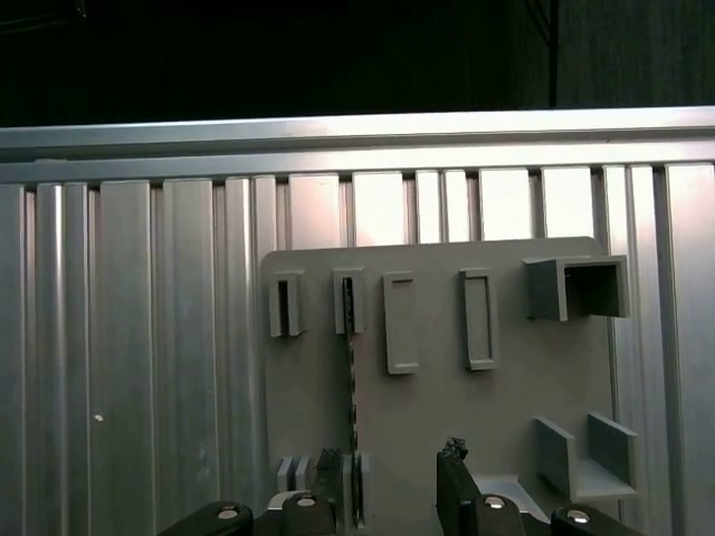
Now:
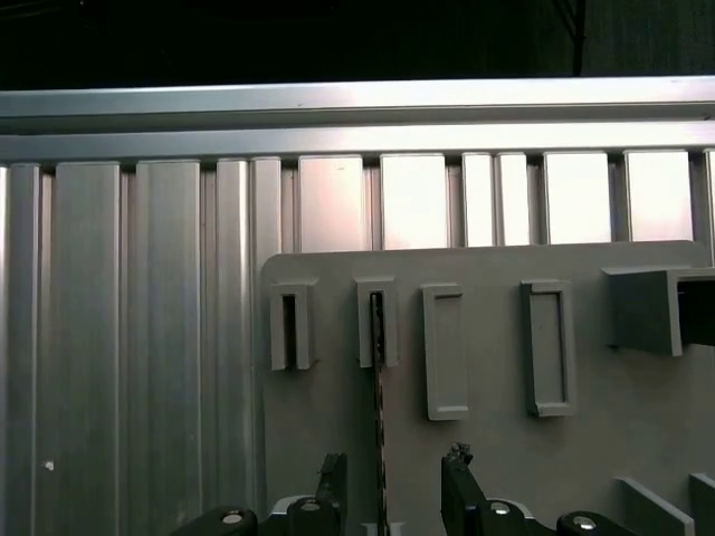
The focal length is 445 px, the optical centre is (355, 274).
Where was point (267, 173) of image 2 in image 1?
[265, 188]
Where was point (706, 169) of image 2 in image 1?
[604, 180]
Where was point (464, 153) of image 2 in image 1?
[417, 171]
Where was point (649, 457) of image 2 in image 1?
[558, 401]
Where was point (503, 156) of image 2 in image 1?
[447, 173]
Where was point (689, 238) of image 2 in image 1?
[590, 233]
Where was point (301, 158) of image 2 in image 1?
[291, 175]
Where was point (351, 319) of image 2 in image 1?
[330, 299]
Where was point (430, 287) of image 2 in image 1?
[389, 274]
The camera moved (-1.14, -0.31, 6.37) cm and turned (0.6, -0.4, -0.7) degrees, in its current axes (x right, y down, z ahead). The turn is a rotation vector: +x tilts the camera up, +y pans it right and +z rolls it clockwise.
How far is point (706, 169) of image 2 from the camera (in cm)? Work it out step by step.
Match in image 1: (604, 180)
Lens distortion: small
With the camera's turn undone = (604, 180) rotated by (-0.6, 0.4, 0.7) degrees = (609, 188)
Disparity in x = 609 − 706 = -97 px
Pixels from centre = 609 − 355 = 254 px
Depth = (focal length × move right − pixels from centre × move ahead) / disparity = (445 × (-1.14) − 254 × 6.37) / (-97) = (-507.3 − 1617.98) / (-97) = -2125.28 / (-97) = 21.9 cm
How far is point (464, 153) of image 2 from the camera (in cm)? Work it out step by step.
Match in image 1: (417, 171)
Lens distortion: small
With the camera's turn undone = (417, 171) rotated by (-0.6, 0.4, 0.7) degrees = (421, 177)
Disparity in x = 421 − 464 = -43 px
Pixels from centre = 421 − 355 = 66 px
Depth = (focal length × move right − pixels from centre × move ahead) / disparity = (445 × (-1.14) − 66 × 6.37) / (-43) = (-507.3 − 420.42) / (-43) = -927.72 / (-43) = 21.6 cm
